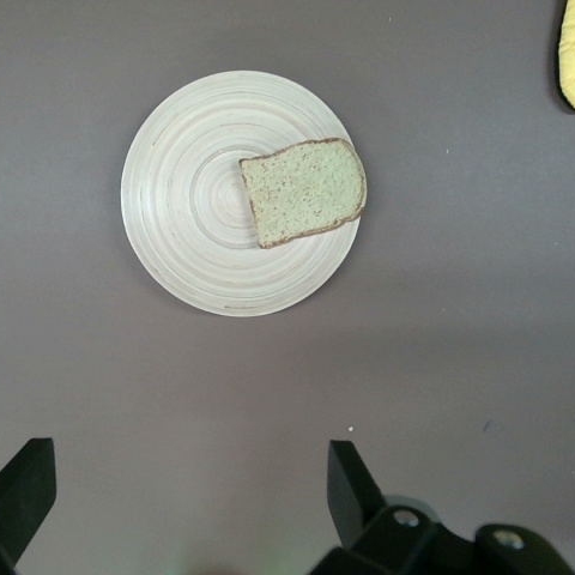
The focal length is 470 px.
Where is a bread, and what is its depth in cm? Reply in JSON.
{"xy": [306, 188], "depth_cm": 56.9}
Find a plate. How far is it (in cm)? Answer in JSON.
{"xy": [186, 210], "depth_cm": 61.4}
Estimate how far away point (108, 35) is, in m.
0.600
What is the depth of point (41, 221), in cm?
64.0
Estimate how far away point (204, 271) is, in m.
0.615
